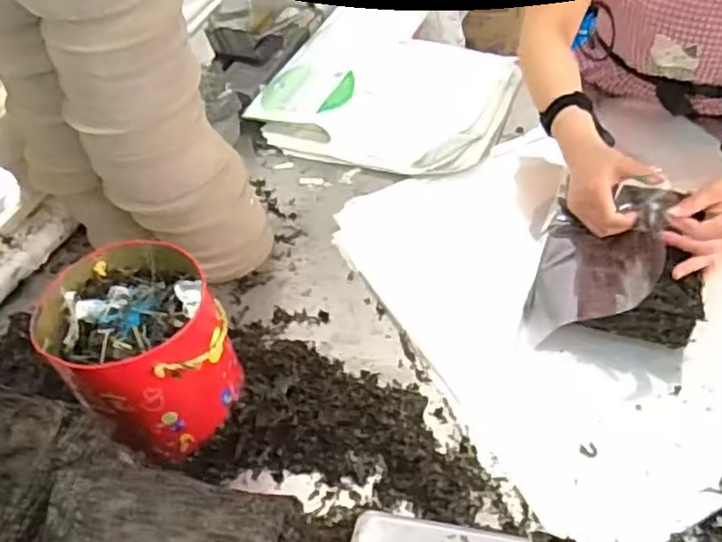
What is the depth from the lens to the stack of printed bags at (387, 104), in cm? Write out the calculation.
Edge pixels: (264, 90), (502, 131)
Actual size across the view ≈ 41.0 cm
Size in pixels = √((502 − 264)² + (131 − 90)²) = 242 px
Focal length ≈ 700 px
Distance = focal length × actual size / size in pixels = 700 × 41.0 / 242 = 118.6 cm
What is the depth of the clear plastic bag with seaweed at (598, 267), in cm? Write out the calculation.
Edge pixels: (523, 307), (704, 307)
Actual size across the view ≈ 21.4 cm
Size in pixels = 704 − 523 = 181 px
Distance = focal length × actual size / size in pixels = 700 × 21.4 / 181 = 82.8 cm
